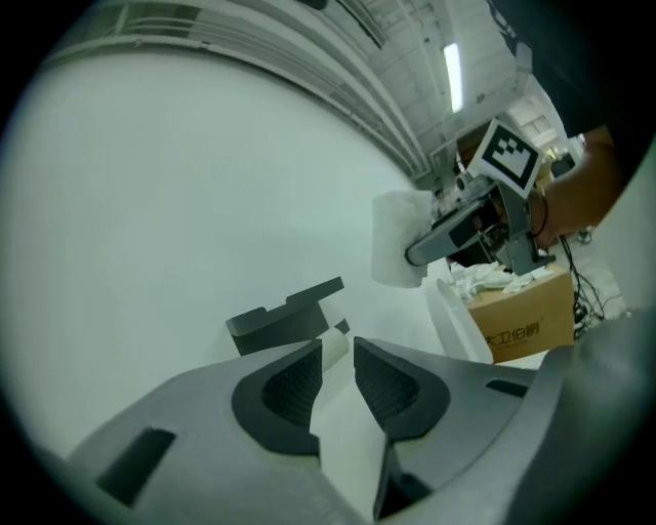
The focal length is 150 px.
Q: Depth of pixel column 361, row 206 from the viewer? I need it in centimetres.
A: around 65.0 cm
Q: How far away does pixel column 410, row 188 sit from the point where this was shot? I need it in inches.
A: around 86.6 in
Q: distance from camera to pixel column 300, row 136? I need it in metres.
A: around 0.547 m
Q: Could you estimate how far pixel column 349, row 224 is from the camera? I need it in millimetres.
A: around 524 mm
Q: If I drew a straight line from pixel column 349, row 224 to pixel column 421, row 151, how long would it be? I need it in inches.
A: around 112.4 in
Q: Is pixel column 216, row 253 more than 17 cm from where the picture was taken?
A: yes
